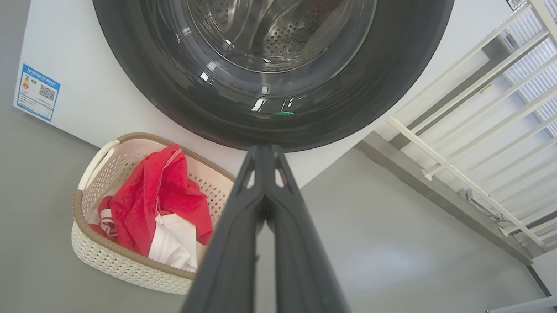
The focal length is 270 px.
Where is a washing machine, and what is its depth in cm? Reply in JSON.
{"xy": [233, 32], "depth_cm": 45.7}
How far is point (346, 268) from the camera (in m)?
0.89
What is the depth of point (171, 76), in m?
0.47
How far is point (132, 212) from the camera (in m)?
0.46
